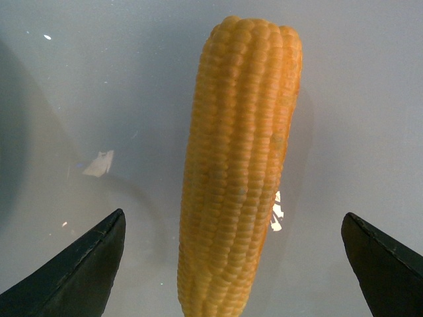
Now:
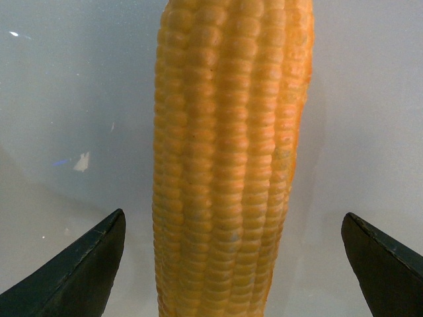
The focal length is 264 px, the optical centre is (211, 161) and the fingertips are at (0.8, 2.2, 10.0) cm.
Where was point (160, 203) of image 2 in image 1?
[191, 169]
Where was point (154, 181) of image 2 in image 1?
[188, 154]
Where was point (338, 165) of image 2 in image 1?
[322, 162]
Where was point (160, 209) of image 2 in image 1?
[191, 174]
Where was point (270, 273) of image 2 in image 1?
[264, 229]
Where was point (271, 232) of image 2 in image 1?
[267, 194]
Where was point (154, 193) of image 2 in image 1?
[188, 163]
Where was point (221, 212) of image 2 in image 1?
[234, 173]
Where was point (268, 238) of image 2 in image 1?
[265, 198]
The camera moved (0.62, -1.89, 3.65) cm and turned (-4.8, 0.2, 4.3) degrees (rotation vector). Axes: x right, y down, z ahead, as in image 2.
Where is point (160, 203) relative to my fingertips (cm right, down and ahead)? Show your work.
Same point in image 1: (191, 169)
Lens distortion: small
Corrected for the turn = (191, 169) rotated by (4.8, -0.2, -4.3) degrees = (190, 148)
Parallax in y = 148 - 203 = -55 px
Pixels from centre = 148 - 161 = -13 px
Depth = (focal length · move down - pixels from centre · move ahead) / parallax = (264 · (-1.89) - (-13) · 3.65) / (-55) = (-498.96 - (-47.45)) / (-55) = -451.51 / (-55) = 8.2 cm
Right of the camera = (x - centre x) · depth / focal length = (160 - 211) · 8.2 / 264 = -1.6 cm
Down from the camera = (y - centre y) · depth / focal length = (203 - 161) · 8.2 / 264 = 1.3 cm
Offset = (right, down, depth) - fingertips = (-1.6, 1.3, 8.2) - (0.8, 2.2, 10.0) = (-2.4, -0.9, -1.8) cm
Between the fingers? maybe
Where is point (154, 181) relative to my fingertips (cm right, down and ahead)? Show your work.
Same point in image 1: (188, 154)
Lens distortion: small
Corrected for the turn = (188, 154) rotated by (4.8, -0.2, -4.3) degrees = (186, 134)
Parallax in y = 134 - 181 = -47 px
Pixels from centre = 134 - 161 = -27 px
Depth = (focal length · move down - pixels from centre · move ahead) / parallax = (264 · (-1.89) - (-27) · 3.65) / (-47) = (-498.96 - (-98.55)) / (-47) = -400.41 / (-47) = 8.5 cm
Right of the camera = (x - centre x) · depth / focal length = (154 - 211) · 8.5 / 264 = -1.8 cm
Down from the camera = (y - centre y) · depth / focal length = (181 - 161) · 8.5 / 264 = 0.6 cm
Offset = (right, down, depth) - fingertips = (-1.8, 0.6, 8.5) - (0.8, 2.2, 10.0) = (-2.6, -1.6, -1.5) cm
Between the fingers? no
